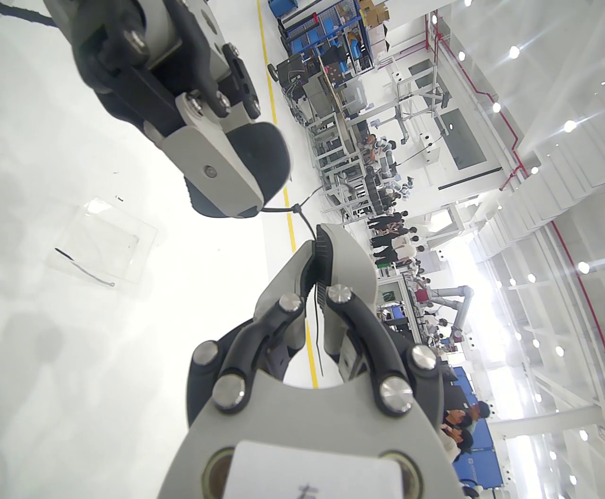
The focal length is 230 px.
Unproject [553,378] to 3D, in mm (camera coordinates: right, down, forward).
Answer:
(5711, 3244, 4848)

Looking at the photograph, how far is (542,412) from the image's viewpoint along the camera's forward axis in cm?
487.6

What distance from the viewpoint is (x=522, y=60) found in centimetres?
379.2

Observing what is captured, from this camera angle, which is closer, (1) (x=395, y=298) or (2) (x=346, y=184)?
(1) (x=395, y=298)

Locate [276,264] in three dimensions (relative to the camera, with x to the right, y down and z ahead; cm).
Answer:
(-29.8, 22.6, 210.1)

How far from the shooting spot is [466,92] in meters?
5.803

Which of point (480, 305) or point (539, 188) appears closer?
point (539, 188)

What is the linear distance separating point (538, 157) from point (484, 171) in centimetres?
153.8

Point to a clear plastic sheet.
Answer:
(101,240)

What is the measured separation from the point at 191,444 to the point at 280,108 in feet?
12.743

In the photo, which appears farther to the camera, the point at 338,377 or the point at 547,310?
the point at 547,310

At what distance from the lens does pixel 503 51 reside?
413.8 centimetres

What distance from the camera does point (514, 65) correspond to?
4.052 m

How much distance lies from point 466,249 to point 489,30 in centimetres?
523.0

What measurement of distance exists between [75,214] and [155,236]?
0.118 meters

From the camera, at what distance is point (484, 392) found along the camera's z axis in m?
5.495

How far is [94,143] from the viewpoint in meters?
0.322

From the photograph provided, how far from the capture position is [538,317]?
5277 mm
